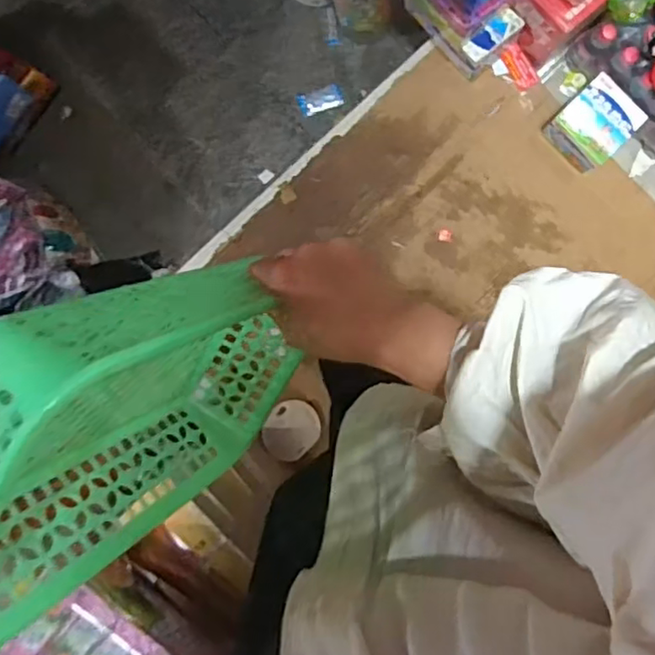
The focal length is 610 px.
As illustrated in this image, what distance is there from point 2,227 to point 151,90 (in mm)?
404

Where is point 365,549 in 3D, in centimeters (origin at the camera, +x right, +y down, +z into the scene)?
(2.7, 12.9, 38.6)

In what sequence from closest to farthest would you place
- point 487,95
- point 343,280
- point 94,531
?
point 343,280 < point 94,531 < point 487,95

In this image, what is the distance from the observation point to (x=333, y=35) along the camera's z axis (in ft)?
4.33

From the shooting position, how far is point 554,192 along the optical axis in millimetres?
1152

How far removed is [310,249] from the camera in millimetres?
417

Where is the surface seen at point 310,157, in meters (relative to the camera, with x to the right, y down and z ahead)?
(-0.028, -0.345, 1.199)

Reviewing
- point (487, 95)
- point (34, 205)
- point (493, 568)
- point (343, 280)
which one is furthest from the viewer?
point (34, 205)

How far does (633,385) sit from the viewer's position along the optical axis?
0.30m

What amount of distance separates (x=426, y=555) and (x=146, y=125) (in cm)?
121.5

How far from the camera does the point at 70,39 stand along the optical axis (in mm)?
1323

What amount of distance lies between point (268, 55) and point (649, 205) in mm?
900

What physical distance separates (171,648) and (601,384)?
1.864 ft

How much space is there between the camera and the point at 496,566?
1.066ft

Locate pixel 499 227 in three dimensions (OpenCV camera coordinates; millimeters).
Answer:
(352, -204, 1175)

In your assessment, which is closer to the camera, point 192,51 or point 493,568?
point 493,568

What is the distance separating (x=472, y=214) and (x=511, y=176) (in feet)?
0.37

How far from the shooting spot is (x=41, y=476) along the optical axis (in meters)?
0.47

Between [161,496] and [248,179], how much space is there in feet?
3.13

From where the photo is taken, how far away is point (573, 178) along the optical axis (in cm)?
113.4

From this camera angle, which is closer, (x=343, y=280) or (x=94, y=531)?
(x=343, y=280)

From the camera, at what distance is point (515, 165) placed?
3.773 feet

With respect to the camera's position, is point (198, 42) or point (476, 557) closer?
point (476, 557)
